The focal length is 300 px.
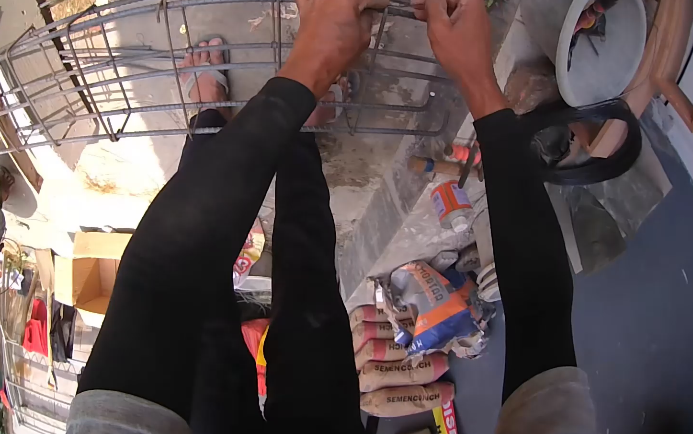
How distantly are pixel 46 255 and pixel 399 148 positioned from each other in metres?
1.927

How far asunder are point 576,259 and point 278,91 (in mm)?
994

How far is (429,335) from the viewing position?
0.950 m

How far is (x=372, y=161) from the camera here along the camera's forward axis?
3.087 ft

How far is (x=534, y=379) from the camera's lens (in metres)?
0.188

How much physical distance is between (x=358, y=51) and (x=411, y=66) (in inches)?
17.17

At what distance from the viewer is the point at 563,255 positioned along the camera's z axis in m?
0.254

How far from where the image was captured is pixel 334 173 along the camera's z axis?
98.8cm

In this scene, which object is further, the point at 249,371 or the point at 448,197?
the point at 448,197

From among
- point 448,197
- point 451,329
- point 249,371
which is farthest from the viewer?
point 451,329

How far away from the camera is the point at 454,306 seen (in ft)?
3.246

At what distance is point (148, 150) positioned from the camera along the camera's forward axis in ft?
2.436

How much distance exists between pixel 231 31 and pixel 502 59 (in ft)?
1.824

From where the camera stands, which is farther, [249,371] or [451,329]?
[451,329]

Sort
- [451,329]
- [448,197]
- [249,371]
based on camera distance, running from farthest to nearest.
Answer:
[451,329] > [448,197] > [249,371]

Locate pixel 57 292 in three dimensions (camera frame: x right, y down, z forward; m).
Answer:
(-1.311, 0.376, 0.825)

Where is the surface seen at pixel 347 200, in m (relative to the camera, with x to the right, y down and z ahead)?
(0.005, -0.064, 1.144)

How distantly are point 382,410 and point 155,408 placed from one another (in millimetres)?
1474

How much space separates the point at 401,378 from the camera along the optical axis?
135.2 cm

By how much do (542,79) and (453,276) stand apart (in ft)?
2.712

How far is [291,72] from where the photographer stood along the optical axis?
26.0 cm

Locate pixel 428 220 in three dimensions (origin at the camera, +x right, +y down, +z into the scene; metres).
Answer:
(0.255, 0.010, 0.888)
